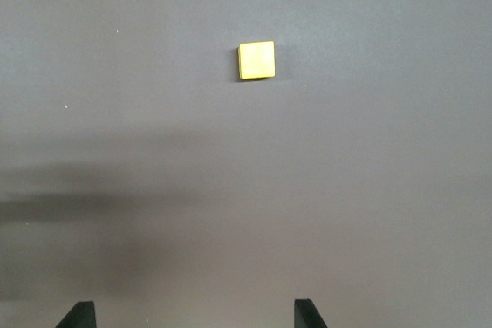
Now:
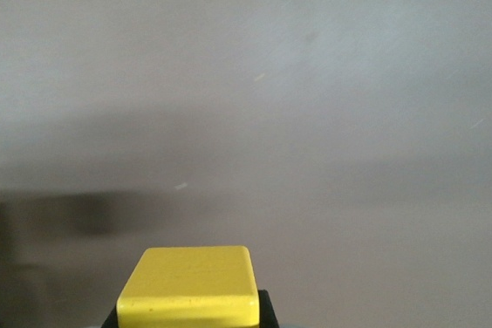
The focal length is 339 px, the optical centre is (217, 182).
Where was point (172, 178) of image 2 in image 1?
[60, 98]
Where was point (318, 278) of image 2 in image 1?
[166, 182]
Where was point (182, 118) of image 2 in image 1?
[67, 55]
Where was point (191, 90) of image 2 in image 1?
[72, 35]
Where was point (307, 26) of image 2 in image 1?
out of view
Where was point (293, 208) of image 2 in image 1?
[145, 126]
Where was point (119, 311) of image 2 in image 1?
moved
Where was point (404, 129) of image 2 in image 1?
[220, 73]
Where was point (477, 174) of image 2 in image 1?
[274, 110]
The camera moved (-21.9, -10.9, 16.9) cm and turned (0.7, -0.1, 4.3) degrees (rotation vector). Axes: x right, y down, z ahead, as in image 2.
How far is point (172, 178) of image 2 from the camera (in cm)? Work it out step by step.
In image 1: (60, 98)
Lens distortion: small
Corrected for the turn = (60, 98) rotated by (-0.7, 0.1, -4.3) degrees = (55, 114)
Disparity in x = 55 - 172 = -117 px
Pixels from centre = 55 - 217 = -162 px
Depth = (focal length * move right - pixels from centre * move ahead) / disparity = (339 * (-21.9) - (-162) * 16.9) / (-117) = (-7424.1 - (-2737.8)) / (-117) = -4686.3 / (-117) = 40.1 cm
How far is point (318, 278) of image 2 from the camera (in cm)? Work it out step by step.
In image 1: (166, 182)
Lens distortion: small
Corrected for the turn = (166, 182) rotated by (-0.7, 0.1, -4.3) degrees = (167, 190)
Disparity in x = 167 - 318 = -151 px
Pixels from centre = 167 - 217 = -50 px
Depth = (focal length * move right - pixels from centre * move ahead) / disparity = (339 * (-21.9) - (-50) * 16.9) / (-151) = (-7424.1 - (-845)) / (-151) = -6579.1 / (-151) = 43.6 cm
